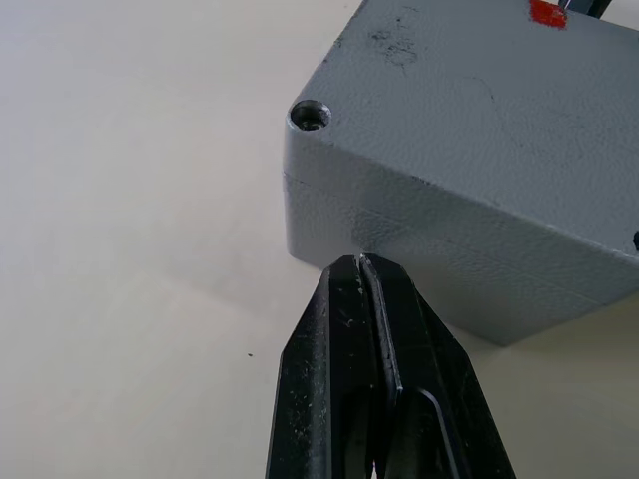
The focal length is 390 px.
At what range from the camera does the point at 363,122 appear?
7.5cm

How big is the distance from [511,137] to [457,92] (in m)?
0.015

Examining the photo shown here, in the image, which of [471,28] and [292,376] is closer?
[292,376]

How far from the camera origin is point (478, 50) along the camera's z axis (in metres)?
0.090

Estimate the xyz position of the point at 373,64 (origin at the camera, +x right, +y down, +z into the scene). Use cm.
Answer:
(1.1, -3.7, 8.4)

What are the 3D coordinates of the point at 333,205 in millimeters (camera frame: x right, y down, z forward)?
(3, -7, 86)

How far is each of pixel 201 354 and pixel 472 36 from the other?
107 mm

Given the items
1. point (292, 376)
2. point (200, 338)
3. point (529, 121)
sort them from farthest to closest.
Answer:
point (200, 338) → point (529, 121) → point (292, 376)

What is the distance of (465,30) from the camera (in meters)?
0.094

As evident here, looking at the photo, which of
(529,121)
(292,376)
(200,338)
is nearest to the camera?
(292,376)

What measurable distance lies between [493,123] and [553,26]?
4.3 cm

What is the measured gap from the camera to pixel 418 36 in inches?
3.56

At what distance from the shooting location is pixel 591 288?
0.076 metres

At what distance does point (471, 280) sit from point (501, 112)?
36mm

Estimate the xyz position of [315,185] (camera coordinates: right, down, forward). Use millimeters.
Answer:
(-1, -11, 83)

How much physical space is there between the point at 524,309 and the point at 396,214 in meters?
0.040

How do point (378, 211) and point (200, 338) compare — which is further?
point (200, 338)

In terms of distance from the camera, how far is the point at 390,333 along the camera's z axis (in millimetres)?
65

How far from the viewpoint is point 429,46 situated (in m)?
0.089

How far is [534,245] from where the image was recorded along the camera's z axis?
72mm

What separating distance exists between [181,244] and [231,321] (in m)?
0.030

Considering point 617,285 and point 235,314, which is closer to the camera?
point 617,285

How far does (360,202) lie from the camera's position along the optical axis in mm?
80
